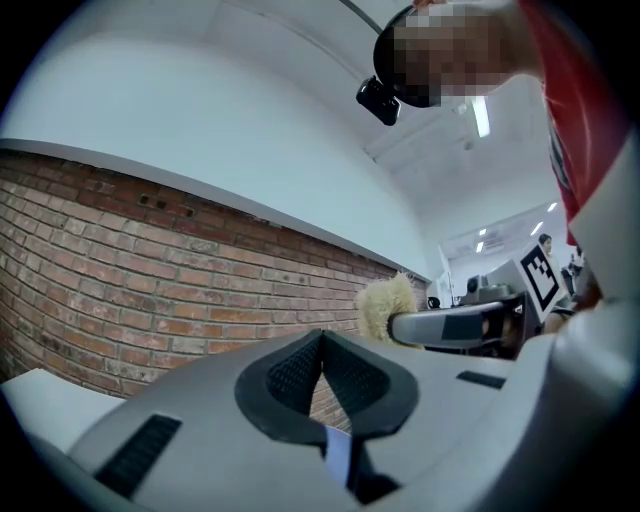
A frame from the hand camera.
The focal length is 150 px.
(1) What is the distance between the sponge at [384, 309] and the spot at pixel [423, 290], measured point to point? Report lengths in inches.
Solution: 102.5 in
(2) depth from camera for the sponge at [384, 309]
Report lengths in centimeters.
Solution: 12.0 cm
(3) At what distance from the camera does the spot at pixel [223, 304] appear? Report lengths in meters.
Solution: 0.481 m
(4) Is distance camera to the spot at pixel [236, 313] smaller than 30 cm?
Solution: no
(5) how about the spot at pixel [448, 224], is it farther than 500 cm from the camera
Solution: no
